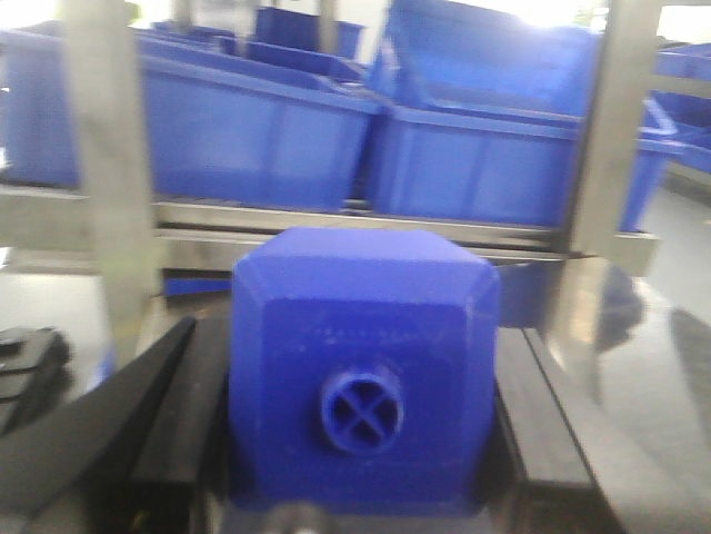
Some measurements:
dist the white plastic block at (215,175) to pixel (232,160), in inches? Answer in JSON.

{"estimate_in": null}

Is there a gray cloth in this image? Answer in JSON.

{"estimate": false}

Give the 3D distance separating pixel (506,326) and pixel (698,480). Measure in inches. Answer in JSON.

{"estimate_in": 9.4}

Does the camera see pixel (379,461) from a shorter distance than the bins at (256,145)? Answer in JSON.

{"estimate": true}

